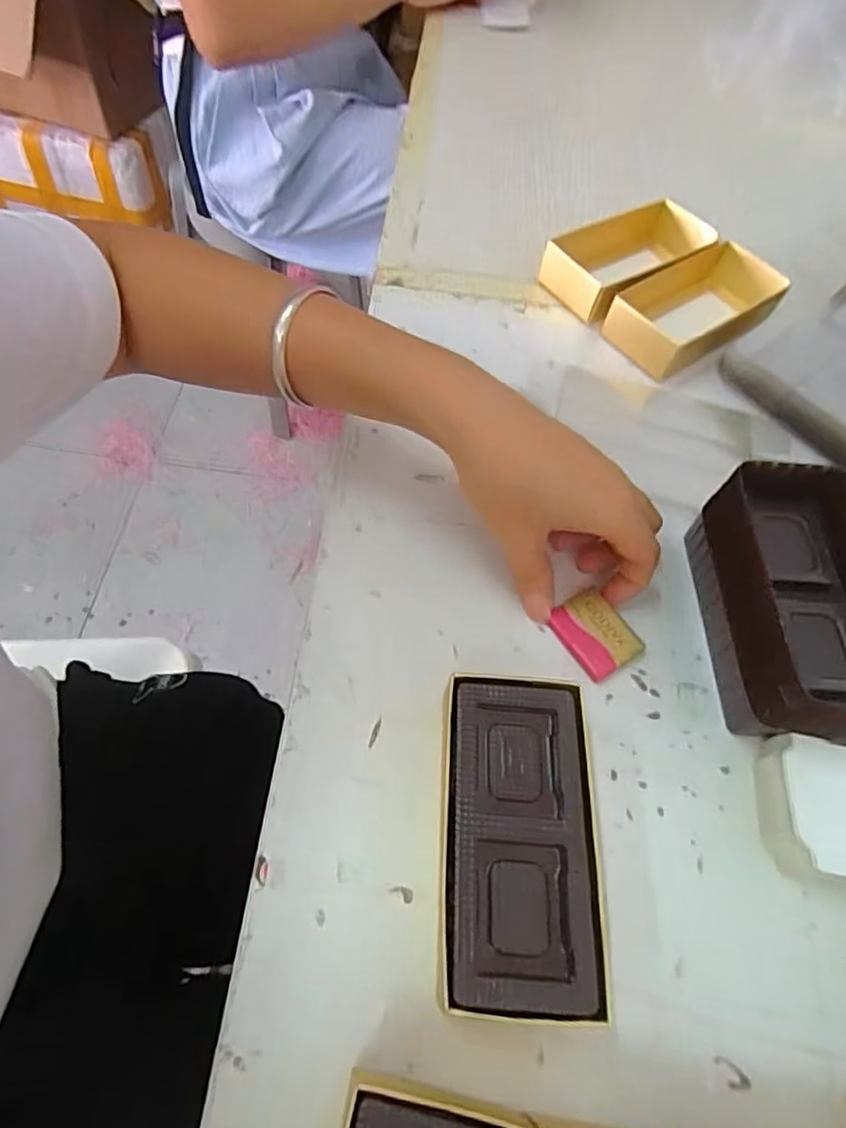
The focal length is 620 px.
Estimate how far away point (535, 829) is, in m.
0.23
